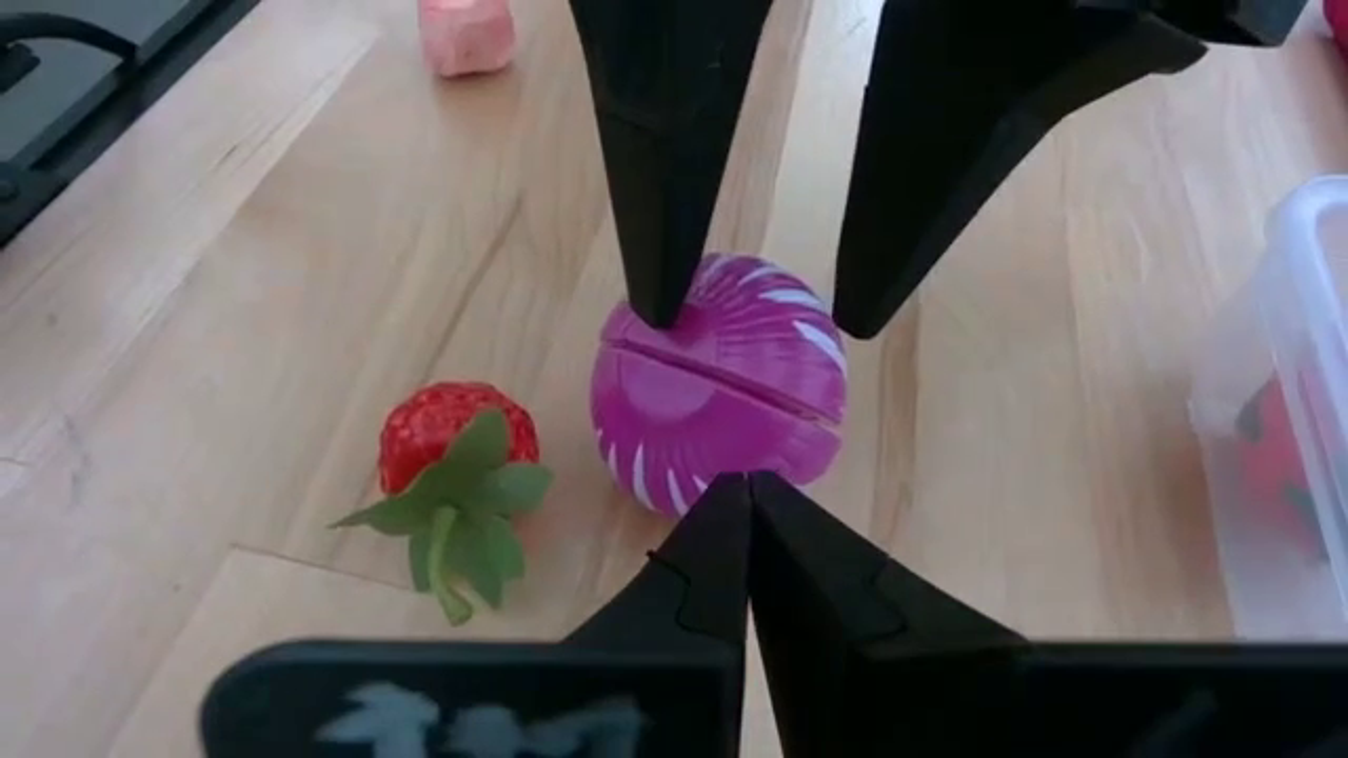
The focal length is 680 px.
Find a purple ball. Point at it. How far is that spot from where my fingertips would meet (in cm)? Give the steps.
Where the fingertips would meet: pixel (742, 500), depth ≈ 10.9 cm
Purple ball: pixel (719, 392), depth ≈ 12.1 cm
Forward = object depth − fingertip depth = 12.1 − 10.9 = 1.2 cm
Right of the fingertips ≈ -0.3 cm
Down from the fingertips ≈ -1.7 cm
Total distance = √(forward² + right² + down²) = √(1.2² + (-0.3)² + (-1.7)²) = 2.1 cm
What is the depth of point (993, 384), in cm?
18.2
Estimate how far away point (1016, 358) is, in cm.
18.7
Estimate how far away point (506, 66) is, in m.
0.229
